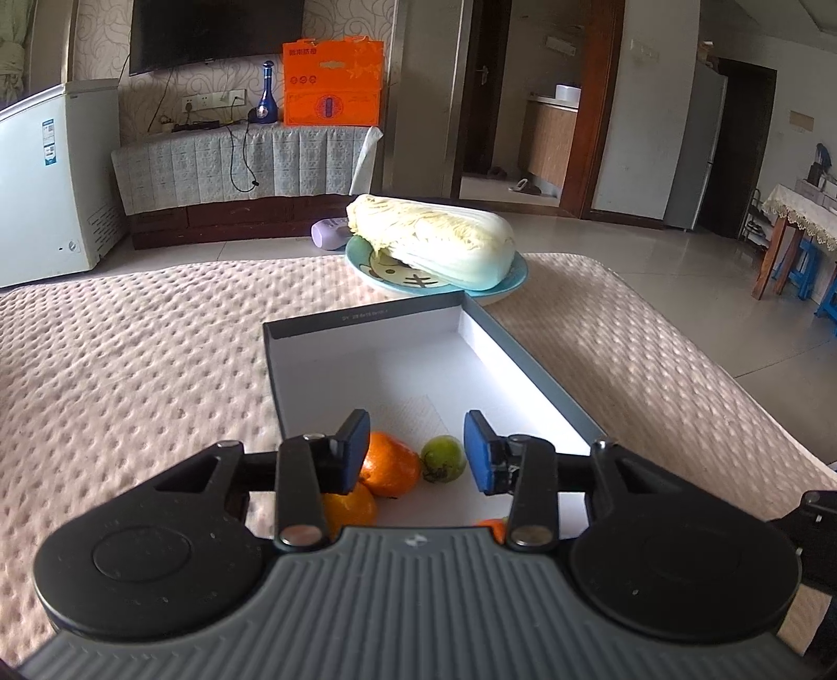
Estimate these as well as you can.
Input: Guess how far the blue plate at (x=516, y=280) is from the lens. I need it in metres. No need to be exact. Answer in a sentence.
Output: The blue plate at (x=516, y=280) lies at roughly 0.41 m from the camera.
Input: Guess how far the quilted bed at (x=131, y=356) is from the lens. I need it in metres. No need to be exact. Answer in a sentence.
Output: The quilted bed at (x=131, y=356) lies at roughly 0.29 m from the camera.
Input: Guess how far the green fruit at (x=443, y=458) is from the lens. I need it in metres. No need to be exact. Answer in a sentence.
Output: The green fruit at (x=443, y=458) lies at roughly 0.21 m from the camera.
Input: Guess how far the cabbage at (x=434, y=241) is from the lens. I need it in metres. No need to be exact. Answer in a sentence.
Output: The cabbage at (x=434, y=241) lies at roughly 0.39 m from the camera.
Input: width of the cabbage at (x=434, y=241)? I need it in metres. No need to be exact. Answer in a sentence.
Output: The real-world width of the cabbage at (x=434, y=241) is close to 0.08 m.
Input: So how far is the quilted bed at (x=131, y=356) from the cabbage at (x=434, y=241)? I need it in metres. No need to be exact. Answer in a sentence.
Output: The segment joining the quilted bed at (x=131, y=356) and the cabbage at (x=434, y=241) has a length of 0.32 m.
